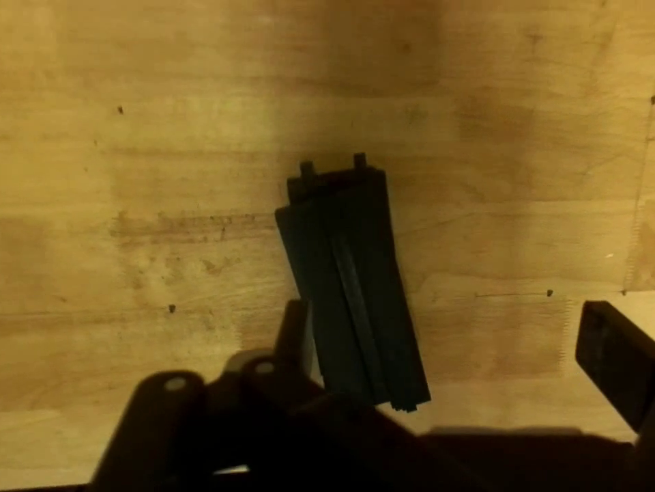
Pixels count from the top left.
What distance separates the spot at pixel (325, 197) from the camera in inches? No need to be exact. Spell it out.
thirteen inches

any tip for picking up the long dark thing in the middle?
Grip it across its narrow width and avoid the small tabs at the end, since the pieces may shift apart.

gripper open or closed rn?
Looks open.

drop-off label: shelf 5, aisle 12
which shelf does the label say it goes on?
It goes on shelf 5.

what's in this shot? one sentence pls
Long, flat black pieces lie together on a light wooden surface, with dark gripper parts along the bottom of the view.

How far away from the viewer does the spot at pixel (615, 239) sit in inches? No need to be exact. Spell it out.
fifteen inches

How far does the black bars seen at (351, 279) lie from the point of view of this shot in inches? No need to be exact. Spell it out.
fourteen inches

How far is the wooden tabletop seen at (493, 240) from where the picture was taken in inches? No need to be exact. Spell it out.
fifteen inches

